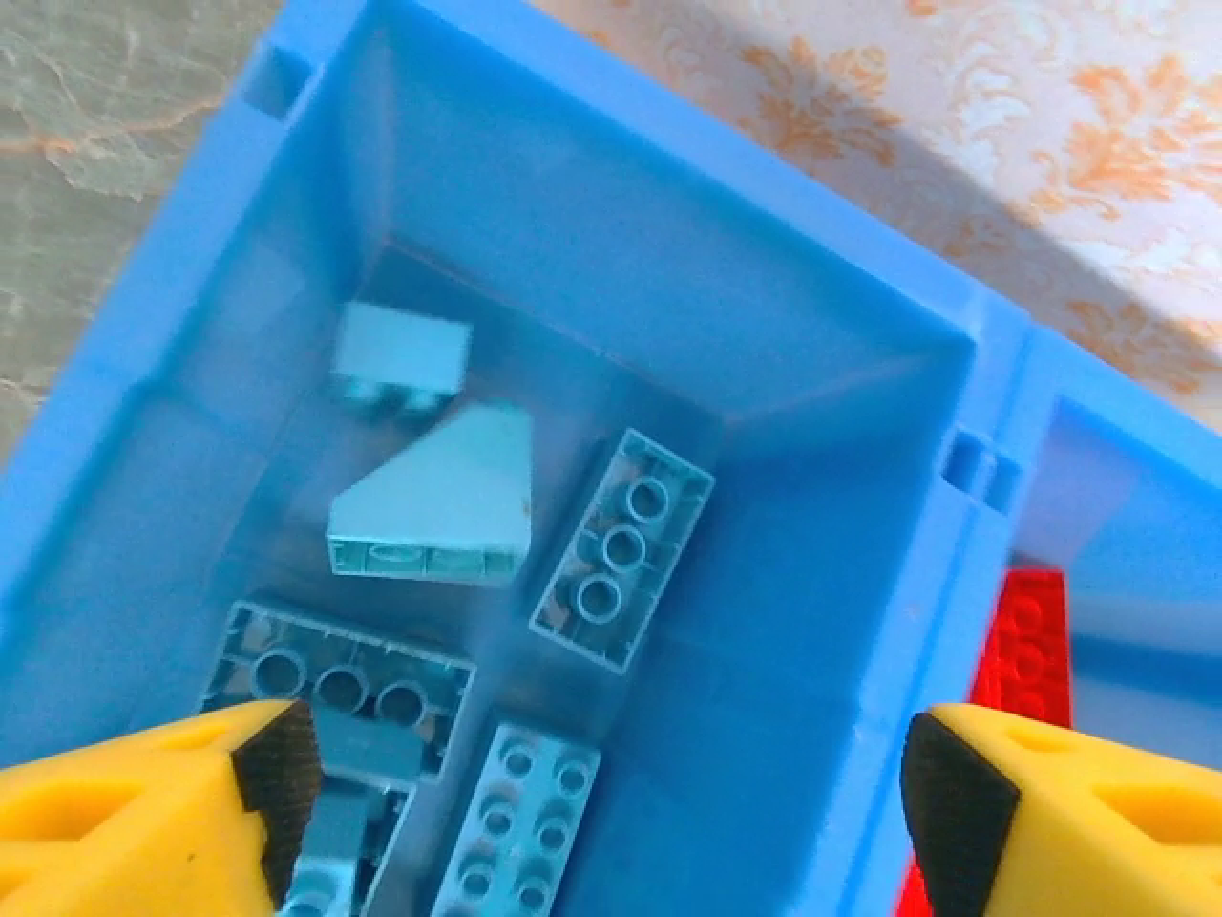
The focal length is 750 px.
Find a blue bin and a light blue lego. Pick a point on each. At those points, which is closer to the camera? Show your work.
Blue bin: at (434, 157), depth: about 16.5 cm
Light blue lego: at (652, 495), depth: about 23.0 cm
Depths: 16.5 < 23.0
Closer to the camera: blue bin
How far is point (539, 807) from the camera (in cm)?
20.7
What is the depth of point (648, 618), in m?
0.22
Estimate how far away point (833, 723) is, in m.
0.14
